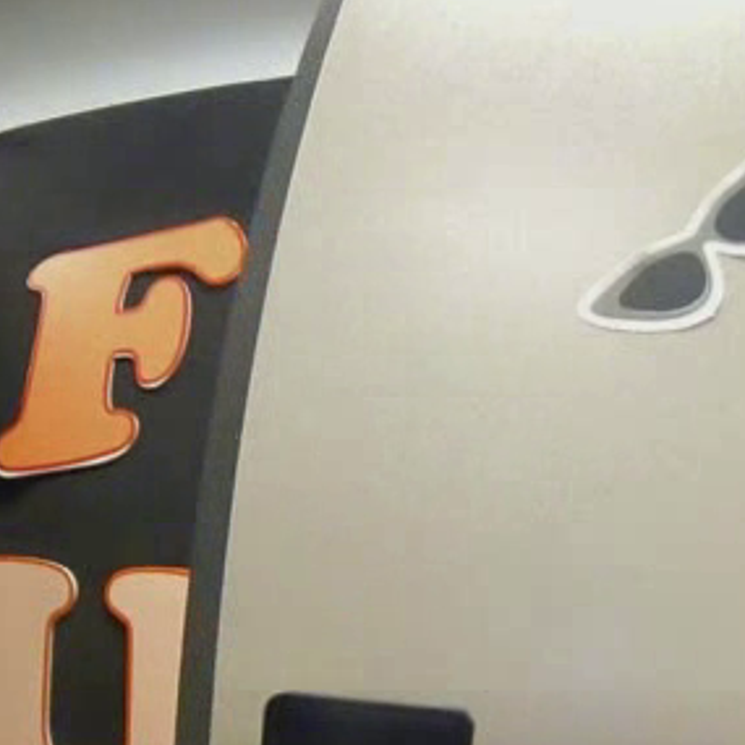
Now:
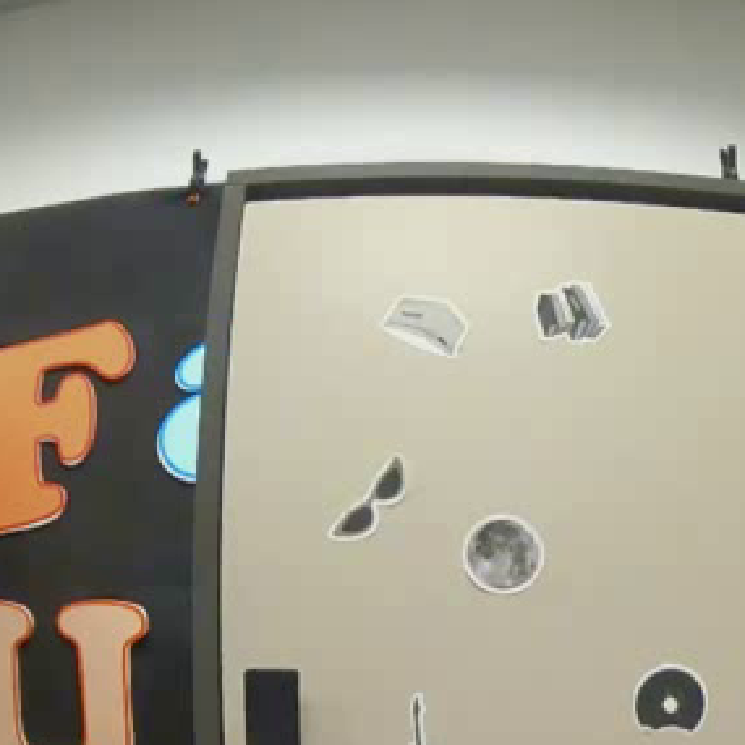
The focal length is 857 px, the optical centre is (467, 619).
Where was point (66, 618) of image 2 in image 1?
[118, 588]
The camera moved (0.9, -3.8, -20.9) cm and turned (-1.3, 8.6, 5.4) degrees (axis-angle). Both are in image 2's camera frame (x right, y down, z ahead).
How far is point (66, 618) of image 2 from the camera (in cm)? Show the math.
In image 1: (118, 588)
Lens distortion: too large to triangulate
Depth by eye ≈ 90.4 cm
